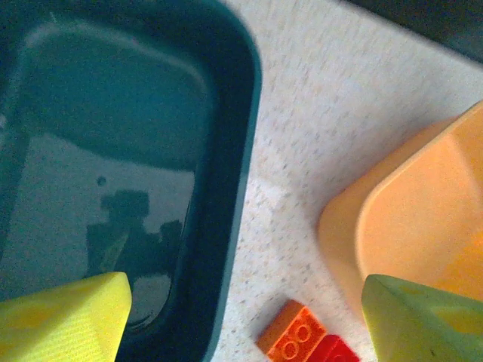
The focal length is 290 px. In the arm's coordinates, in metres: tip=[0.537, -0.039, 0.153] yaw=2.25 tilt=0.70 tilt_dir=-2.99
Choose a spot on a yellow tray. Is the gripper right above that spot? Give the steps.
Yellow tray: at (423, 219)
Going straight down, the gripper lands at: (175, 245)
Offset right in the picture ≈ 0.259 m
Offset up in the picture ≈ 0.020 m
Picture right, in the arm's axes = (cos(yaw), sin(yaw)) = (cos(2.25), sin(2.25)) = (-0.628, 0.778)
Picture up, in the arm's axes = (-sin(yaw), cos(yaw)) = (-0.778, -0.628)
Move = offset right × picture right + offset up × picture up = 0.259 × (-0.628, 0.778) + 0.020 × (-0.778, -0.628) = (-0.178, 0.189) m
Target = tip + move = (0.537, -0.039) + (-0.178, 0.189) = (0.359, 0.150) m
Distance to move = √((-0.178)² + 0.189²) = 0.260 m
Lined up (within 0.02 m)? 0.260 ≥ 0.02, so no
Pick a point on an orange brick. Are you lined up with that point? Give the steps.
Orange brick: at (290, 332)
Going straight down, the gripper lands at: (175, 245)
Offset right in the picture ≈ 0.089 m
Offset up in the picture ≈ -0.068 m
Picture right, in the arm's axes = (cos(yaw), sin(yaw)) = (cos(2.25), sin(2.25)) = (-0.628, 0.778)
Picture up, in the arm's axes = (-sin(yaw), cos(yaw)) = (-0.778, -0.628)
Move = offset right × picture right + offset up × picture up = 0.089 × (-0.628, 0.778) + (-0.068) × (-0.778, -0.628) = (-0.003, 0.112) m
Target = tip + move = (0.537, -0.039) + (-0.003, 0.112) = (0.534, 0.073) m
Distance to move = √((-0.003)² + 0.112²) = 0.112 m
Lined up (within 0.02 m)? 0.112 ≥ 0.02, so no
